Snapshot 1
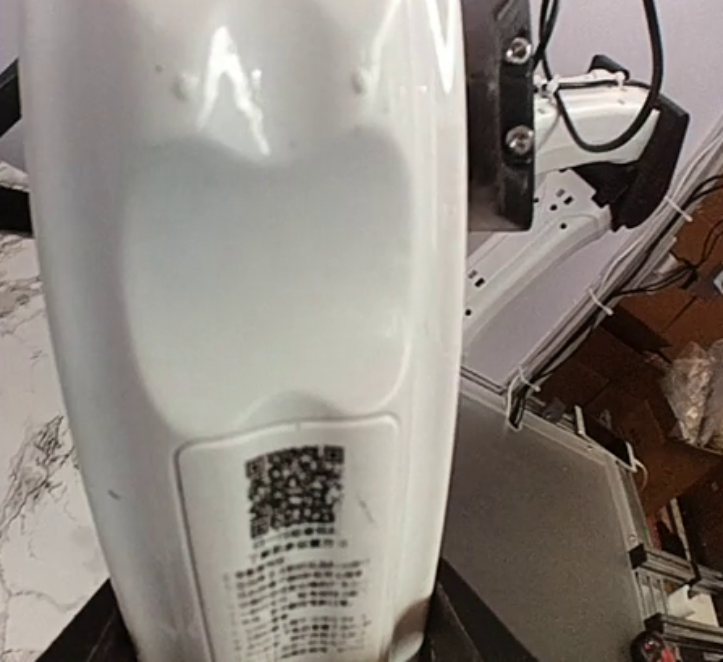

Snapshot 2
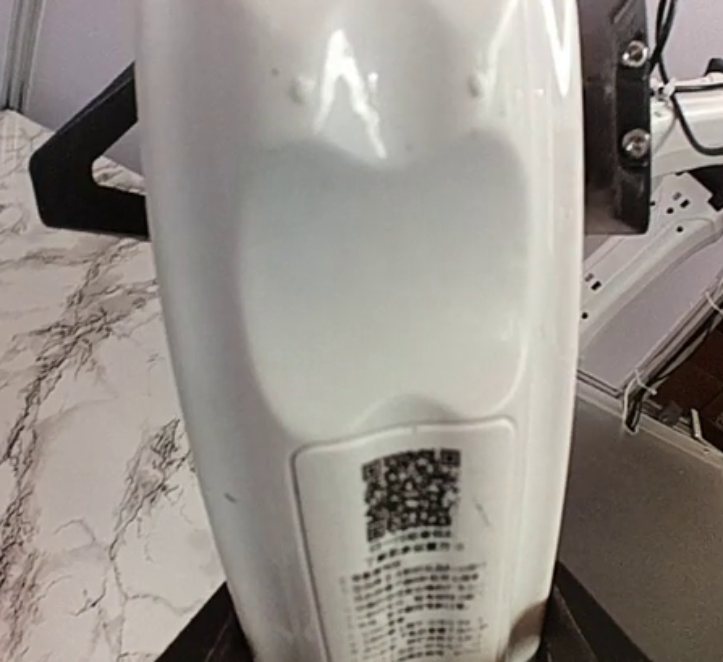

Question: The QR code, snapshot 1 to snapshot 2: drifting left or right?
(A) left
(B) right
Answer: B

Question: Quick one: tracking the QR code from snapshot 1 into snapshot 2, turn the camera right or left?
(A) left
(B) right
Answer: B

